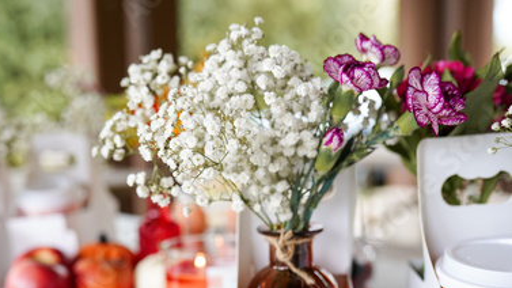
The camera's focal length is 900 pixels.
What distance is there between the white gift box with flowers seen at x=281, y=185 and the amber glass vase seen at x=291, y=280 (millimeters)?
100 millimeters
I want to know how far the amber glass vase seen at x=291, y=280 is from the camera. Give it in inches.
32.3 inches
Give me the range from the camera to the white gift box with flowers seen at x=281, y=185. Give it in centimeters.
77.0 centimeters
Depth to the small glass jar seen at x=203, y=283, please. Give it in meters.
0.980 meters
